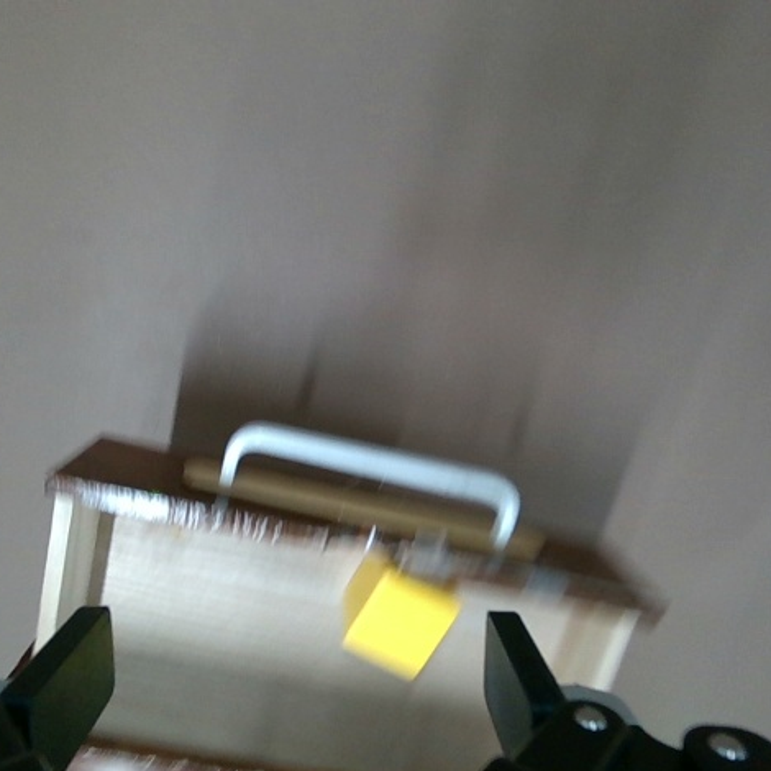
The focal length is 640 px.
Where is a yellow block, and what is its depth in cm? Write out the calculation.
Location: (399, 615)
Edges: (345, 593), (440, 643)
Apparent size = sqrt((440 - 345)^2 + (643 - 593)^2) = 107 px
Real size ≈ 6.3 cm
Depth = focal length * real size / apparent size = 640 * 6.3 / 107 = 37.7 cm
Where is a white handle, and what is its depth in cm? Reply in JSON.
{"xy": [450, 479], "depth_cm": 38.0}
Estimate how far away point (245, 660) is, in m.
0.416
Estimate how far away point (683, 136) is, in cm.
44.6
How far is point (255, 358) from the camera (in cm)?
48.7
